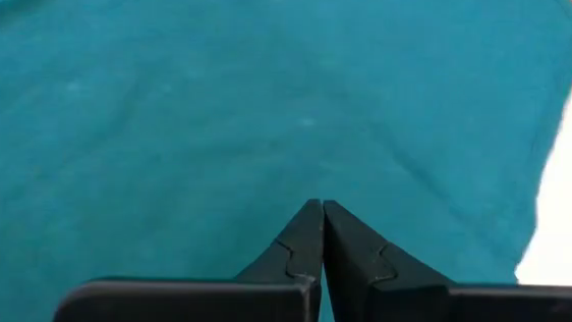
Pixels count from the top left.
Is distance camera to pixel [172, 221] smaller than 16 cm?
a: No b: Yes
b
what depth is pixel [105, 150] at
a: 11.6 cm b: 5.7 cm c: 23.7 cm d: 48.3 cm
a
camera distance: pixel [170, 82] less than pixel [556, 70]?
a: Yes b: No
a
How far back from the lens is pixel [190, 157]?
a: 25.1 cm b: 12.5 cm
b
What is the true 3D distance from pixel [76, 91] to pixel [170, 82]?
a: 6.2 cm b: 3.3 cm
b
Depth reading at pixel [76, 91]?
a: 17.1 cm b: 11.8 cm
b
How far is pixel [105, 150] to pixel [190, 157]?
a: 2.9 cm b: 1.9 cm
a
